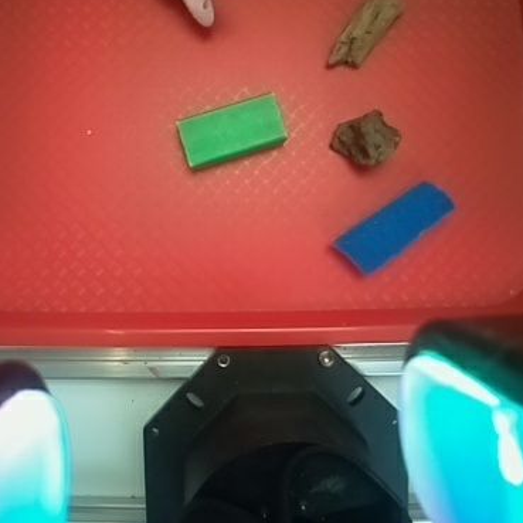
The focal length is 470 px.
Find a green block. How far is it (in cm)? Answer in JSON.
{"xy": [230, 132], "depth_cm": 29.1}
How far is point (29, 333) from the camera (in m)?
0.275
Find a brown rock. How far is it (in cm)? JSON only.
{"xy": [367, 139], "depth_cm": 27.5}
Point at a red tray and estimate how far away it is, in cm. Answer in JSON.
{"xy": [21, 262], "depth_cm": 29.1}
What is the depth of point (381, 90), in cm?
30.2
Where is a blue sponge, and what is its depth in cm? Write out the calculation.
Location: (396, 228)
Edges: (382, 208), (408, 247)
Apparent size = √((408 - 382)² + (247 - 208)²) = 47 px
True size ≈ 2.9 cm
Distance = focal length × true size / apparent size = 470 × 2.9 / 47 = 29.0 cm
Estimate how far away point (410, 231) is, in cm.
28.9
